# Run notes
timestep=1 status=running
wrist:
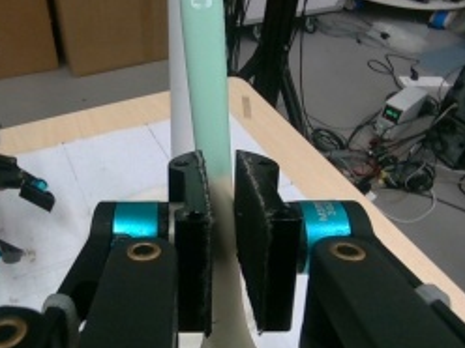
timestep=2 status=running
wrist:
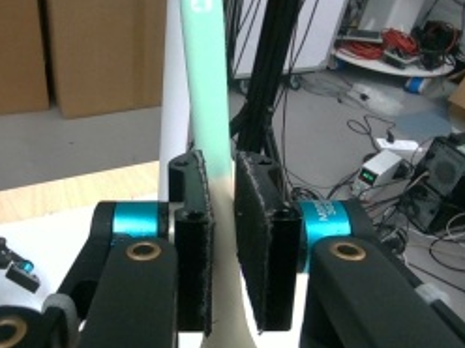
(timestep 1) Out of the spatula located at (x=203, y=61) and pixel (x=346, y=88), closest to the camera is the spatula located at (x=203, y=61).
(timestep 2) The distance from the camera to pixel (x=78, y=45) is 163.9 centimetres.
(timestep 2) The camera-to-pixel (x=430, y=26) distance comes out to 288.0 centimetres.
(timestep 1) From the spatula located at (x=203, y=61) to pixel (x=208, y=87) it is 0.7 centimetres.
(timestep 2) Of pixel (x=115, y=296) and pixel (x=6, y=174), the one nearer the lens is pixel (x=115, y=296).
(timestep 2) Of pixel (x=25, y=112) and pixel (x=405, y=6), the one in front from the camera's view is pixel (x=25, y=112).
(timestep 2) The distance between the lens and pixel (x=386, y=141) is 213.8 centimetres.
